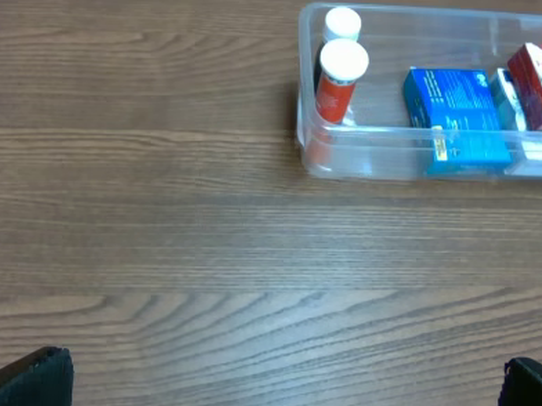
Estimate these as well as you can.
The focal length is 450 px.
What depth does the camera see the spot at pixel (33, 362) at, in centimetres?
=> 8.3 centimetres
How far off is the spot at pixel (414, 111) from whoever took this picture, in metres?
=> 0.460 metres
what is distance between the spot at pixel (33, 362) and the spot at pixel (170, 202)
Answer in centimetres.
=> 33.5 centimetres
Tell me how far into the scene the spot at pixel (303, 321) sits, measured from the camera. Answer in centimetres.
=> 38.1 centimetres
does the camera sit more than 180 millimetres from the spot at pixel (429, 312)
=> Yes
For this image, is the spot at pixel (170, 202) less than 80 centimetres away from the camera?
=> Yes
